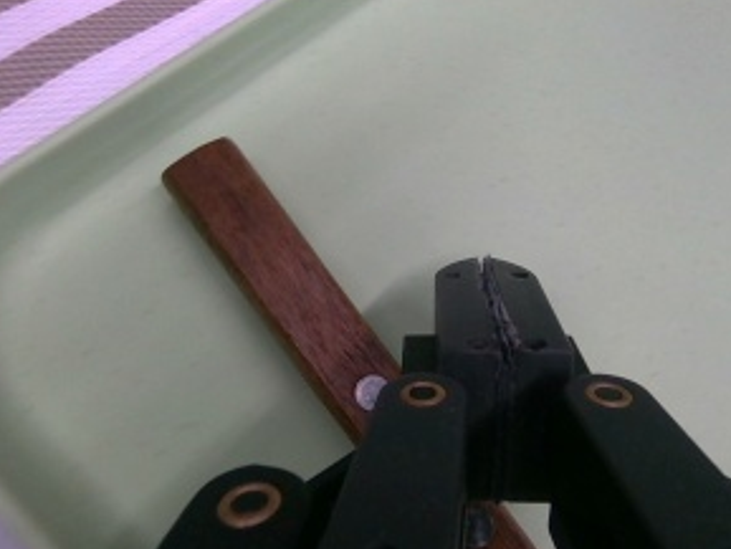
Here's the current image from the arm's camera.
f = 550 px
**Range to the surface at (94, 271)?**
11.4 cm

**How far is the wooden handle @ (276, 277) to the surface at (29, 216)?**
5.1 cm

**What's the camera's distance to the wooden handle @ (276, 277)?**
10.7 cm

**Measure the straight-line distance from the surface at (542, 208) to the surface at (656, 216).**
2.9 cm

